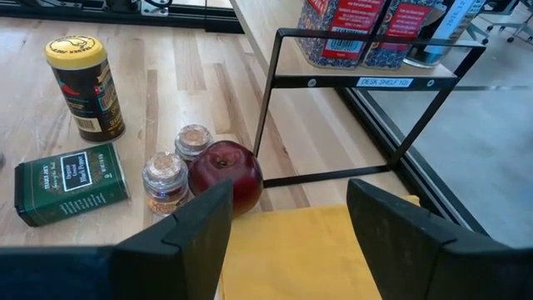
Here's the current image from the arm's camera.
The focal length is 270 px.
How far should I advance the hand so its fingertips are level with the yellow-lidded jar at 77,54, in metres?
0.163 metres
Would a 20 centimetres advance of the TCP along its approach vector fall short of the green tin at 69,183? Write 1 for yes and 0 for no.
0
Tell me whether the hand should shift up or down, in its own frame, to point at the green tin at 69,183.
down
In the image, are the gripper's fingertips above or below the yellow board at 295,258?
above
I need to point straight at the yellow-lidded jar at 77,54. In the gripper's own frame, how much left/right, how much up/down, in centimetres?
18.4 centimetres left, 5.0 centimetres up
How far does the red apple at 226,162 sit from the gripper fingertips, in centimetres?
13.4 centimetres
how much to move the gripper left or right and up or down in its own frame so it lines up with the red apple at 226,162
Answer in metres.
0.045 metres left, 0.038 metres down
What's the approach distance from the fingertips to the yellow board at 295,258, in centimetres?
10.5 centimetres
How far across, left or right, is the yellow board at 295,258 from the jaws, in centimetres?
1.7 centimetres right
